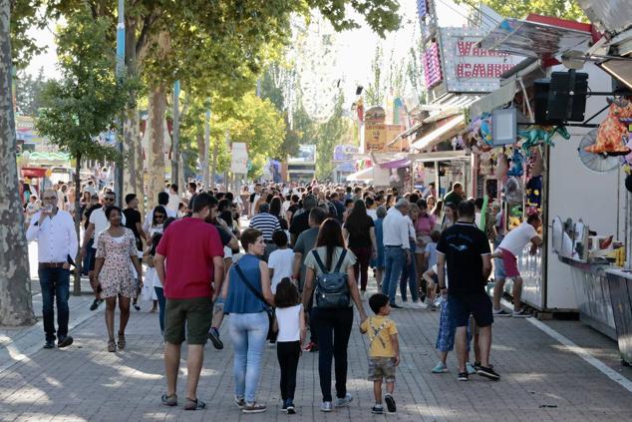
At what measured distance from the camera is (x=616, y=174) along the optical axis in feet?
55.9

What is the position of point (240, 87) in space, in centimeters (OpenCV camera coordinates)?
(-236, -388, 3950)

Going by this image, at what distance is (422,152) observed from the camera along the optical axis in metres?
40.8

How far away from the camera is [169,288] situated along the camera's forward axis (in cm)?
1018

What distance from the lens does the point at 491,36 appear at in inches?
671

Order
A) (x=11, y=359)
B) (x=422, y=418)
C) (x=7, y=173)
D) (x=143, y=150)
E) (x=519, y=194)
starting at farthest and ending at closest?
(x=143, y=150), (x=519, y=194), (x=7, y=173), (x=11, y=359), (x=422, y=418)

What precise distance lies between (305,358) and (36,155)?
55719mm

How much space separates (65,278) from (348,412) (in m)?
5.08

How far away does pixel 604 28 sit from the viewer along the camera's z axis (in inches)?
505

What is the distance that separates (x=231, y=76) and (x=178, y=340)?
23.3 metres

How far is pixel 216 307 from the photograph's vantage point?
14.5m

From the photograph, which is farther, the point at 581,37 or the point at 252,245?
the point at 581,37

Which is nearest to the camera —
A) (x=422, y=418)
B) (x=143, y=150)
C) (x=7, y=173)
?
(x=422, y=418)

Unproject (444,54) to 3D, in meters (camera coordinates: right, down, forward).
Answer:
(3.73, -4.55, 36.56)

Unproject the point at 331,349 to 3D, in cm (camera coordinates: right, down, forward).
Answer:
(13, 113, 1023)

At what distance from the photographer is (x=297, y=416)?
9.88 m

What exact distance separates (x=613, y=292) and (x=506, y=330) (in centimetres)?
361

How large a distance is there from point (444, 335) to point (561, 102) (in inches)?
122

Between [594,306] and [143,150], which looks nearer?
[594,306]

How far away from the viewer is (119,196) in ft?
80.7

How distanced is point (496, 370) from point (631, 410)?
2.48 metres

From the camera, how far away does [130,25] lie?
27062 millimetres

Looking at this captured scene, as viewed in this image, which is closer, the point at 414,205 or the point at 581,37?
the point at 581,37
